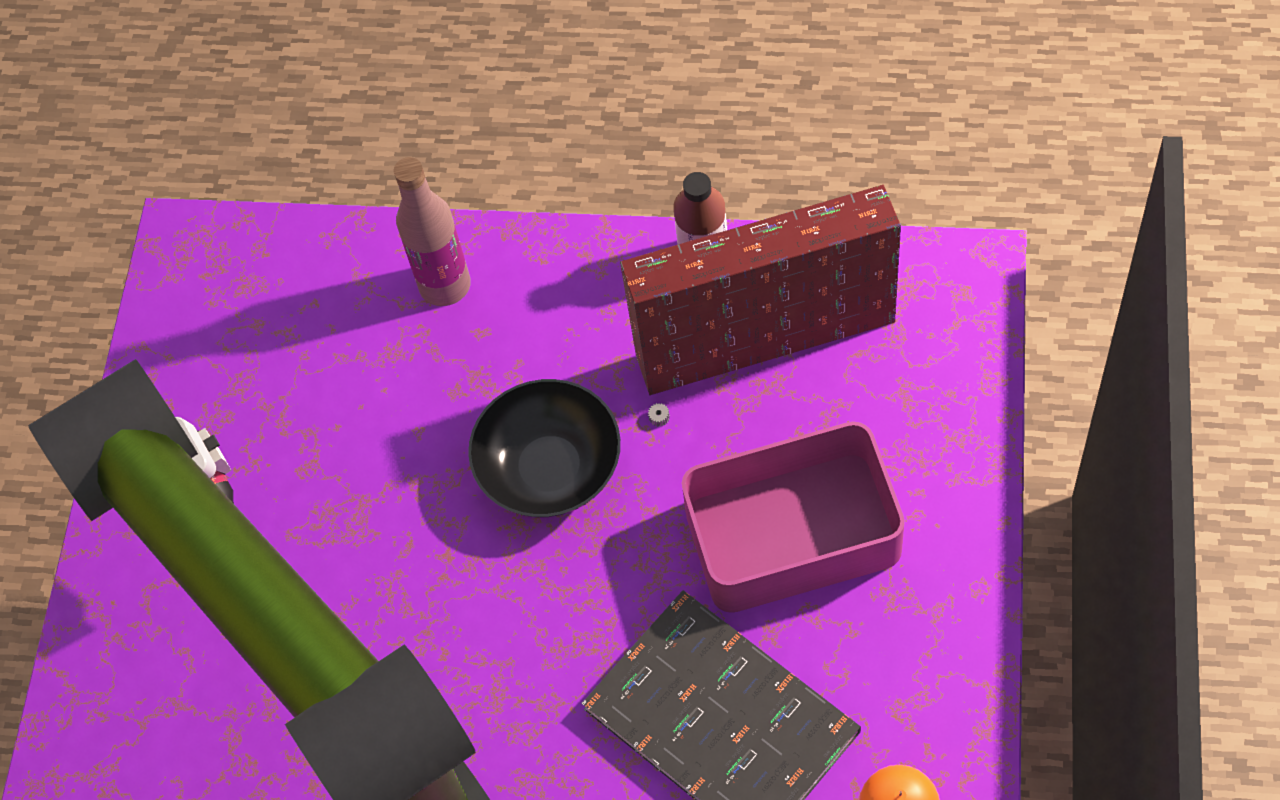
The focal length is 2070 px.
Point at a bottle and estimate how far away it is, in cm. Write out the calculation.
Location: (429, 238)
Endpoints: (402, 239), (453, 222)
Size in pixels = √((453 − 402)² + (239 − 222)²) = 54 px
Actual size ≈ 5.7 cm
Depth = focal length × actual size ÷ size in pixels = 2070 × 5.7 ÷ 54 = 218.5 cm
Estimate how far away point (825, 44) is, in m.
3.33
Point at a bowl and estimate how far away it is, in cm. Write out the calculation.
Location: (544, 448)
Endpoints: (469, 448), (619, 448)
Size in pixels = 619 − 469 = 150 px
Actual size ≈ 16.0 cm
Depth = focal length × actual size ÷ size in pixels = 2070 × 16.0 ÷ 150 = 220.8 cm
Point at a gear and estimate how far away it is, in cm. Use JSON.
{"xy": [658, 415], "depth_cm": 222.4}
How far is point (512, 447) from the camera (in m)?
2.23
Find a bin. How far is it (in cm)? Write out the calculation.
Location: (793, 516)
Endpoints: (774, 443), (815, 588)
Size in pixels = √((815 − 774)² + (588 − 443)²) = 151 px
Actual size ≈ 15.6 cm
Depth = focal length × actual size ÷ size in pixels = 2070 × 15.6 ÷ 151 = 213.9 cm
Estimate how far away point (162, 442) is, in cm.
175.7
